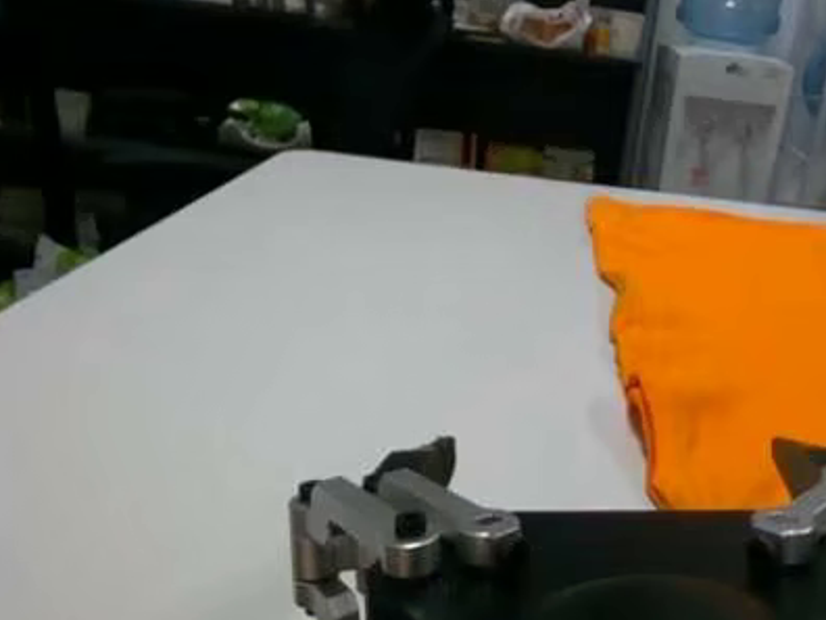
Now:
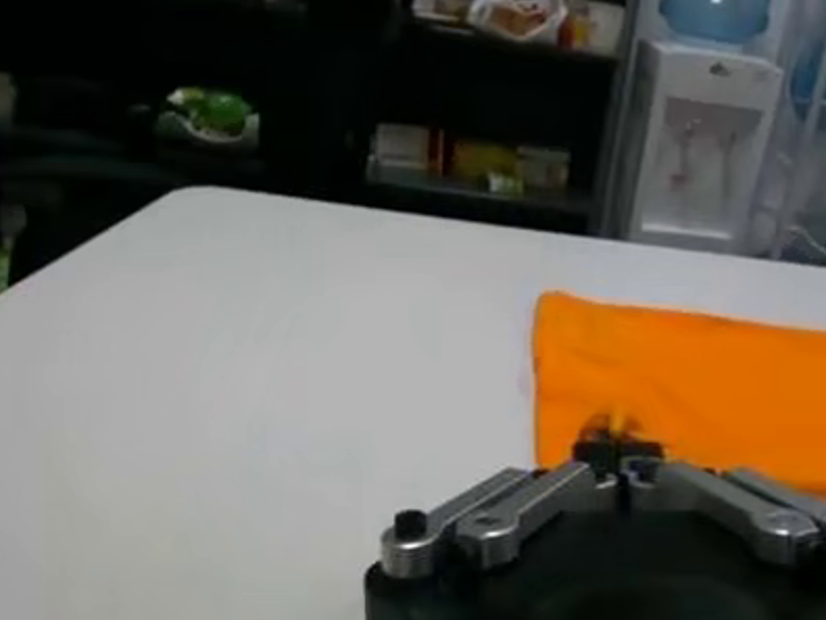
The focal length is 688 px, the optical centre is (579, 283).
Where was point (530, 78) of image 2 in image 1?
[557, 84]
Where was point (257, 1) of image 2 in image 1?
[308, 17]
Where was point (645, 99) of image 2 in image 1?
[666, 99]
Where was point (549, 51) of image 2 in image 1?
[575, 56]
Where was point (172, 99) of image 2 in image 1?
[232, 107]
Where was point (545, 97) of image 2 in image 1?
[571, 101]
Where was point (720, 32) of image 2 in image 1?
[735, 34]
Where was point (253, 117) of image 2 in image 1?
[304, 124]
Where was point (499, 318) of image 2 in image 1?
[558, 235]
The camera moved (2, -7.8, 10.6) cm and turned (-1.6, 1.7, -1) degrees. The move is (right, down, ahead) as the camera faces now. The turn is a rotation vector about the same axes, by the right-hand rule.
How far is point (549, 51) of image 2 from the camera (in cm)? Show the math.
In image 1: (575, 56)
Lens distortion: small
Without the rotation = (575, 56) rotated by (1.6, -1.7, 1) degrees = (559, 34)
Shift in y = 34 − 51 = -17 px
Pixels from centre = 34 − 283 = -249 px
Depth = (focal length × move down − pixels from centre × move ahead) / shift = (688 × (-7.8) − (-249) × 10.6) / (-17) = (-5366.4 − (-2639.4)) / (-17) = -2727 / (-17) = 160.4 cm
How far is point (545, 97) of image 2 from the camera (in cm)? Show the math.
In image 1: (571, 101)
Lens distortion: small
Without the rotation = (571, 101) rotated by (1.6, -1.7, 1) degrees = (554, 80)
Shift in y = 80 − 97 = -17 px
Pixels from centre = 80 − 283 = -203 px
Depth = (focal length × move down − pixels from centre × move ahead) / shift = (688 × (-7.8) − (-203) × 10.6) / (-17) = (-5366.4 − (-2151.8)) / (-17) = -3214.6 / (-17) = 189.1 cm
